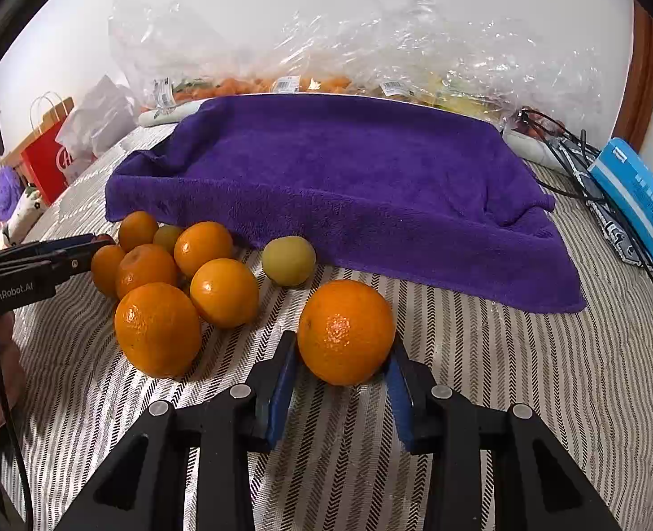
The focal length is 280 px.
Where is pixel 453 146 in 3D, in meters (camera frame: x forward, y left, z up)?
(0.247, -0.131, 0.125)

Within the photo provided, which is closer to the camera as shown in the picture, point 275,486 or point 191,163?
point 275,486

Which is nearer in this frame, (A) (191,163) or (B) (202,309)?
(B) (202,309)

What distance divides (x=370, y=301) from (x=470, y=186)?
0.532 ft

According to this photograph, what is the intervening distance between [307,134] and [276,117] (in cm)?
6.0

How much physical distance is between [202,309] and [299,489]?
89 mm

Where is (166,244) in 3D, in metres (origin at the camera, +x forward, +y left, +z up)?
(0.151, 0.100, 0.013)

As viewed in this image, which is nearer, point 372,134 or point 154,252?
point 154,252

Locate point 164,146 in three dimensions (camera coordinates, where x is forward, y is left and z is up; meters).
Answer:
(0.227, 0.165, 0.121)

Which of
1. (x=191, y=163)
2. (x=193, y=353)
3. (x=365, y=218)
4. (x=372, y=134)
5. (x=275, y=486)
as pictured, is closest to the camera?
(x=275, y=486)

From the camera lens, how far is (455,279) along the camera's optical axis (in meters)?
0.139

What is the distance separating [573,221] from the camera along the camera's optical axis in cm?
18.7

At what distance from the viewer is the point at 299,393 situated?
4.34 inches

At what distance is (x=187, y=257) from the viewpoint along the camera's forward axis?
0.137m

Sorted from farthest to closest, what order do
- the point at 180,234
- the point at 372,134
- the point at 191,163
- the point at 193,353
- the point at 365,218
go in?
the point at 372,134
the point at 191,163
the point at 180,234
the point at 365,218
the point at 193,353

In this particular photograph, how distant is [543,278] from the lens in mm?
119

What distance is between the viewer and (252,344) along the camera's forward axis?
12.7cm

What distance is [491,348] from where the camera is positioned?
0.390 feet

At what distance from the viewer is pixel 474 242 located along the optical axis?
0.124 meters

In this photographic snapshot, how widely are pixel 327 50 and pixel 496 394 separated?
45.8cm

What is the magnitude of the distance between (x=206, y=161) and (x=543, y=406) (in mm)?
324

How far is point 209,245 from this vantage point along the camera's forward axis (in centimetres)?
13.9

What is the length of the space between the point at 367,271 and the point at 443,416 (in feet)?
0.322
